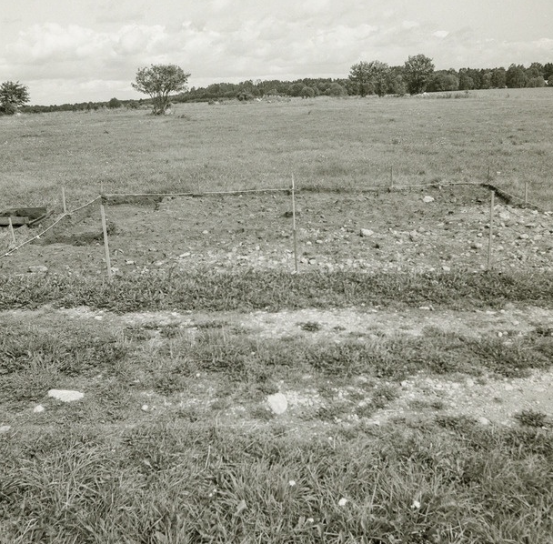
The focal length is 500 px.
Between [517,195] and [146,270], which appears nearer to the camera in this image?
[146,270]

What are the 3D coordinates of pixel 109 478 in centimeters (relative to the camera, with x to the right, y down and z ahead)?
(-126, 155, 376)

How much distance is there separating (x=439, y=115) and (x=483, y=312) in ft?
112

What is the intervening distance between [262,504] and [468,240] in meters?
8.32

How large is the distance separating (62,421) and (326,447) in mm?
2462

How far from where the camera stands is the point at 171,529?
329 cm

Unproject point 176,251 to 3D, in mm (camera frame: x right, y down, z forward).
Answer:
(-2054, -419, 10378)

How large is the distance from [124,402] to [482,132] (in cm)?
2778

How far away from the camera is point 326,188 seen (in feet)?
51.0

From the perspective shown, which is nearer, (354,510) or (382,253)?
(354,510)

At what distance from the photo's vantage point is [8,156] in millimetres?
26086

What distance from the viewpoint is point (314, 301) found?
734 cm

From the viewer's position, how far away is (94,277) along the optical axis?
8684 millimetres

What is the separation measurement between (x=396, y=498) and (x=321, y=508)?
1.75 feet

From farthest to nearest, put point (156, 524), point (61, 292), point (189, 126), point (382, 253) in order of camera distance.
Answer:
point (189, 126) → point (382, 253) → point (61, 292) → point (156, 524)

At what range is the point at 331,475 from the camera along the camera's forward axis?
3.73m

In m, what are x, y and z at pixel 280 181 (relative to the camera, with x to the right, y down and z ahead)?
(0.14, -3.08, 17.10)

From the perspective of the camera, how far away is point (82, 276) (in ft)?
28.8

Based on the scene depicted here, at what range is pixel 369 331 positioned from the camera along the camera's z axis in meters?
6.41

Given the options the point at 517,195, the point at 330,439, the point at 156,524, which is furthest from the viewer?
the point at 517,195

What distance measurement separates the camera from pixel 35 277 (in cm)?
868

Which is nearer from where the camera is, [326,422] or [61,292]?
[326,422]

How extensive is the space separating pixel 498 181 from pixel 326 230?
7385 millimetres
